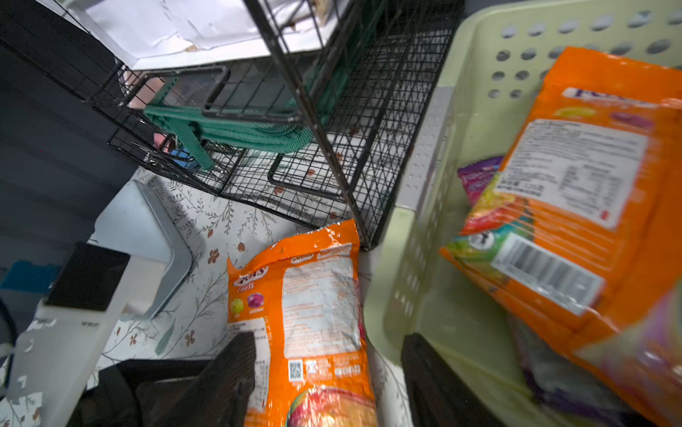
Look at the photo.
> Which edge of the photo, left or right, is the basket located at (510, 42) farther from?
left
> Someone facing the camera is told to glance toward the basket located at (510, 42). With 12 o'clock straight ahead, should they glance nearer 9 o'clock or 3 o'clock?
9 o'clock
